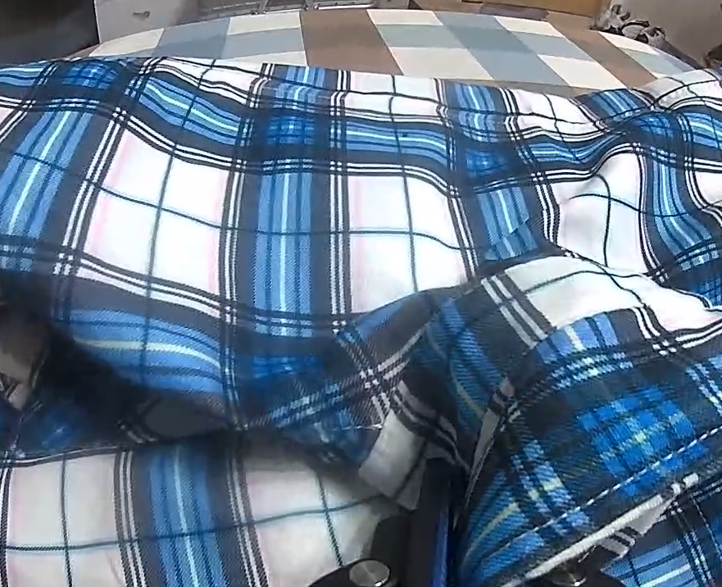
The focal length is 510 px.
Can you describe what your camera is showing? A rumpled blue, white and black plaid cloth or garment lies over a checked surface, with part of a dark gripper at the bottom edge.
Does pixel <67, 573> fall at a range of less than 2in from the camera? No
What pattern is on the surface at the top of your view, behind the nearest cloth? It has a checked pattern of large brown, cream and grey-blue blocks.
Which one is more in the foreground, pixel <220, 351> or the spot at <700, 432>? The spot at <700, 432> is closer to the camera.
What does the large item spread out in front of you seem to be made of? Soft woven fabric
